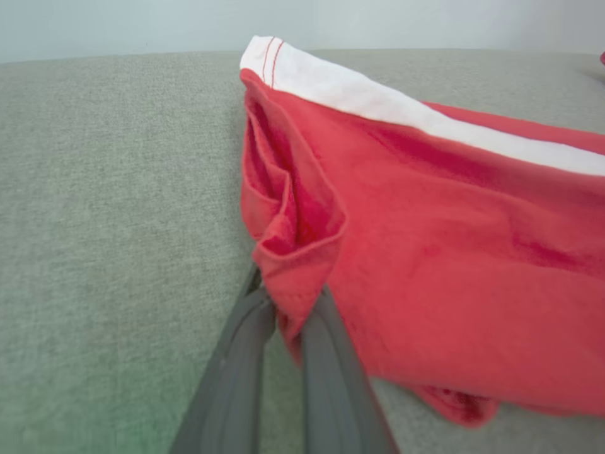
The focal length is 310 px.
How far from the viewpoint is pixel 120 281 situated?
0.349 feet

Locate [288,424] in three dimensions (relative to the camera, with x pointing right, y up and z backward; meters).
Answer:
(-0.004, -0.062, -0.093)

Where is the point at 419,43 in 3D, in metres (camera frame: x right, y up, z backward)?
(0.174, 0.275, -0.478)

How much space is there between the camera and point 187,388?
9.2 centimetres

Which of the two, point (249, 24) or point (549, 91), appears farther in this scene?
point (249, 24)

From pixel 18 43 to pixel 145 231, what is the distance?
0.356 meters

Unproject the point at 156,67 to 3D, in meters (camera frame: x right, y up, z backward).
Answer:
(-0.100, 0.110, -0.205)

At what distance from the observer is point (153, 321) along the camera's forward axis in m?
0.101

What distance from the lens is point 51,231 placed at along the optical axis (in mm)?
112

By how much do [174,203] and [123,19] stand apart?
32.1cm

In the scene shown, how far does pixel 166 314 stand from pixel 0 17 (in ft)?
1.297

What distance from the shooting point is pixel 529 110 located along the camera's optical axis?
28.1cm

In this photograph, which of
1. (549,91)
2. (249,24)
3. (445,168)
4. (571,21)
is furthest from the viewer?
(571,21)

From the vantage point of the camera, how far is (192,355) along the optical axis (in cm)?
9.8

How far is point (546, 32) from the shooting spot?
53.7 centimetres

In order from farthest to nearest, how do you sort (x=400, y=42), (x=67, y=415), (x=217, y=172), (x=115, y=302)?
(x=400, y=42) > (x=217, y=172) > (x=115, y=302) > (x=67, y=415)

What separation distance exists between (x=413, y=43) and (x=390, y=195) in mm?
426

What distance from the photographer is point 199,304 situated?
0.108 metres

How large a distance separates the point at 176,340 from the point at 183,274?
0.99 inches

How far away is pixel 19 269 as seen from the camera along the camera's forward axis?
101 mm

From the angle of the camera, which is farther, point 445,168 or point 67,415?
point 445,168

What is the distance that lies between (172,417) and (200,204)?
8.4cm

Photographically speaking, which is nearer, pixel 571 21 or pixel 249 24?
pixel 249 24
